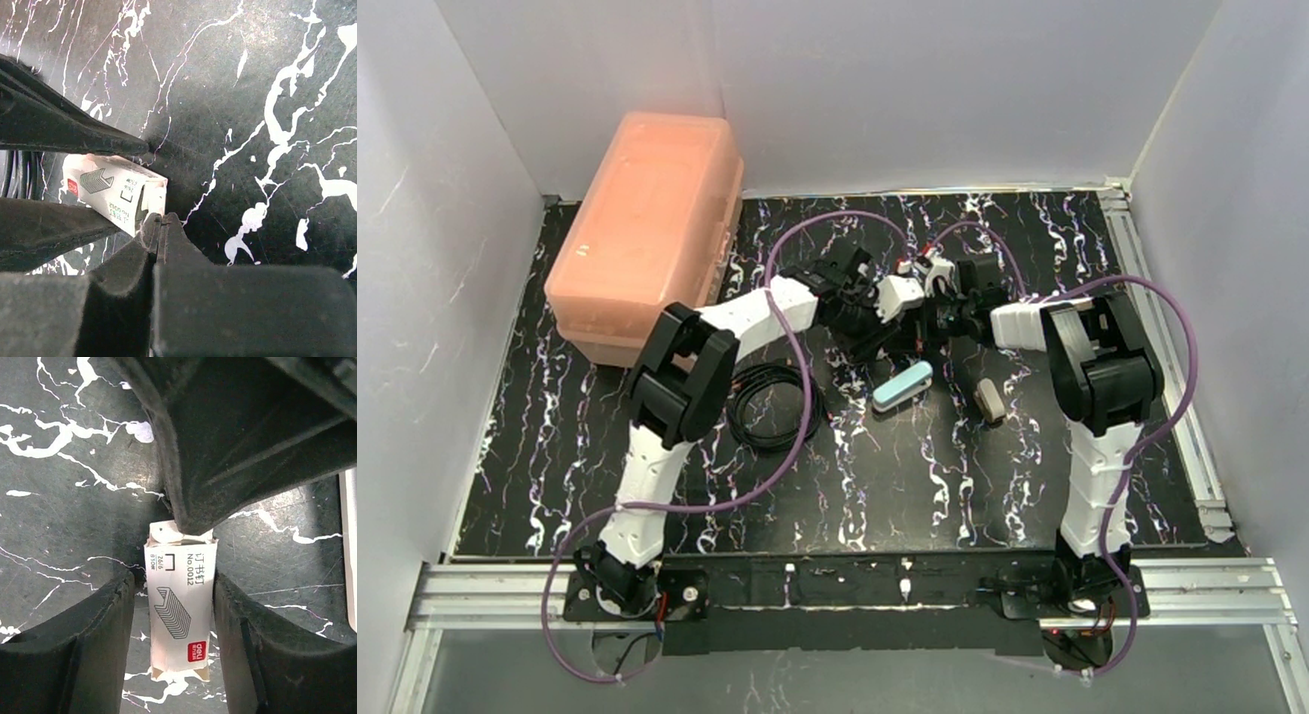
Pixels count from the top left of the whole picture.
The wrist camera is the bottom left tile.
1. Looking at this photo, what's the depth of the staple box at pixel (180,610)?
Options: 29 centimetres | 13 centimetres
13 centimetres
